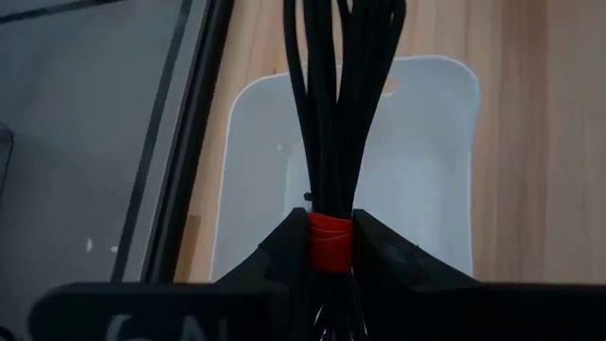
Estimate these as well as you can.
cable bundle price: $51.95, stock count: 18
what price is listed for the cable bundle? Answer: the cable bundle is listed at $51.95.
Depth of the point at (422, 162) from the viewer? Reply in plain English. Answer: About 21.8 centimetres from the camera.
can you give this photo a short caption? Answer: a gripper holds a bundle of black cables wrapped in red above a white tray-like item on a wooden surface.
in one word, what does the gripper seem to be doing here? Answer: holding
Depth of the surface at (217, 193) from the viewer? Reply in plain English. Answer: Maybe 27.3 centimetres.
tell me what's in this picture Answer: black gripper fingers are closed around a bunch of dark strands with a red band, with a white rounded item on a wood surface and a grey panel with a black edge off to the left.
